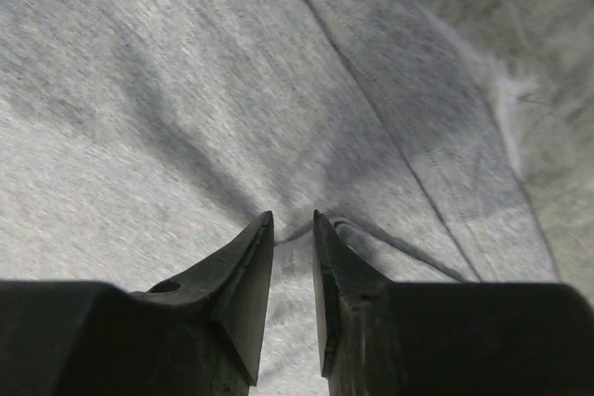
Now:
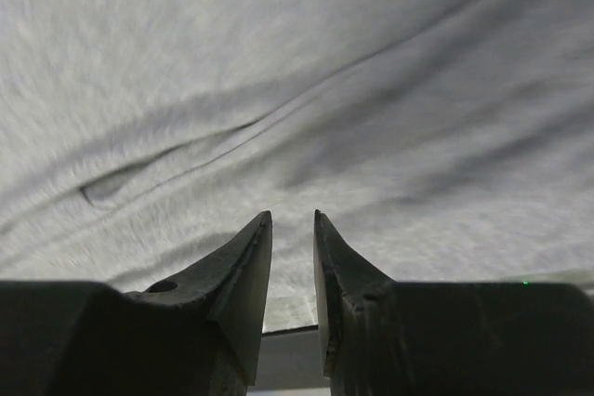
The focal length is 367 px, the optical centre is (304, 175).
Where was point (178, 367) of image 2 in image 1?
on the gripper
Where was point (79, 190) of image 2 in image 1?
out of view
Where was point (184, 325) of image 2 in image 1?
on the gripper
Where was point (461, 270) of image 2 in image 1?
out of view
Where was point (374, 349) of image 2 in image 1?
on the gripper
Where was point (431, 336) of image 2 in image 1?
on the gripper
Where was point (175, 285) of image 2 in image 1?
on the gripper
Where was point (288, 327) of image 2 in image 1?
out of view
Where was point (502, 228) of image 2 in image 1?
out of view
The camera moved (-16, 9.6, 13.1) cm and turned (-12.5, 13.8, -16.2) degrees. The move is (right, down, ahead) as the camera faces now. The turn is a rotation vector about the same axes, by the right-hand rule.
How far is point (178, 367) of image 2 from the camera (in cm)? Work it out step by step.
Same point in image 1: it moves with the camera, so can't triangulate
Depth ≈ 5.7 cm
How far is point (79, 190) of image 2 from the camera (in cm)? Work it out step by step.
Same point in image 1: out of view, so can't triangulate
Depth ≈ 20.9 cm
